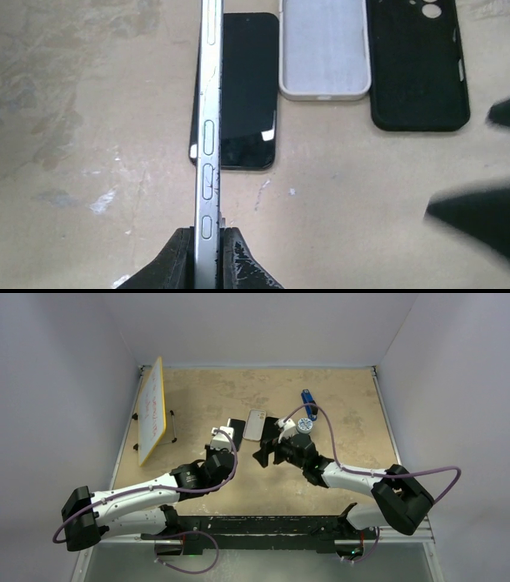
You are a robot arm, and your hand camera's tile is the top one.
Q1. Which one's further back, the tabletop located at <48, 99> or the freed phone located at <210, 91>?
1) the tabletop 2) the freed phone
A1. 1) the tabletop

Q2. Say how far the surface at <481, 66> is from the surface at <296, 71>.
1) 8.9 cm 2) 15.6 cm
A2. 2) 15.6 cm

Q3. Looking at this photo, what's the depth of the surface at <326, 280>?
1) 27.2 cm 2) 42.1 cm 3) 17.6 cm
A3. 1) 27.2 cm

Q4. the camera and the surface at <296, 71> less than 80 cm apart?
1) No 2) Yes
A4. 2) Yes

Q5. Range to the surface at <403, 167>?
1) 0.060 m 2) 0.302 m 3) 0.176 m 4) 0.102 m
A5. 2) 0.302 m

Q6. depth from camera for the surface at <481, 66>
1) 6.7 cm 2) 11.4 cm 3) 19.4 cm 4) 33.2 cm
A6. 4) 33.2 cm

